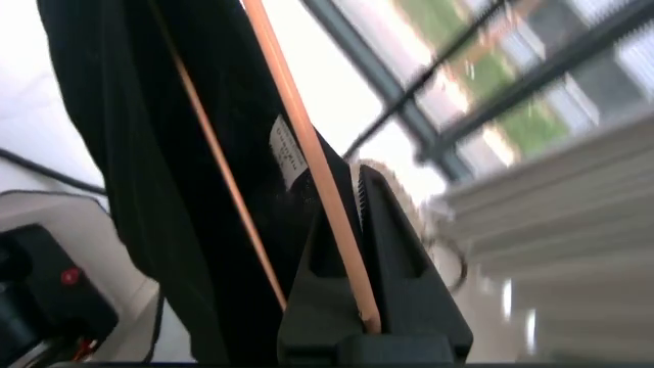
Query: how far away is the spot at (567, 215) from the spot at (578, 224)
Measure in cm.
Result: 4.4 cm
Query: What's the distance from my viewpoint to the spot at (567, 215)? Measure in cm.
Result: 101.4 cm
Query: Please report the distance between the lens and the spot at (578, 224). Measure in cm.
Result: 101.1 cm
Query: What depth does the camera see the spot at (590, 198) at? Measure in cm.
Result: 94.1 cm
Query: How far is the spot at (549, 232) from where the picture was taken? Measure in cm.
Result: 109.2 cm
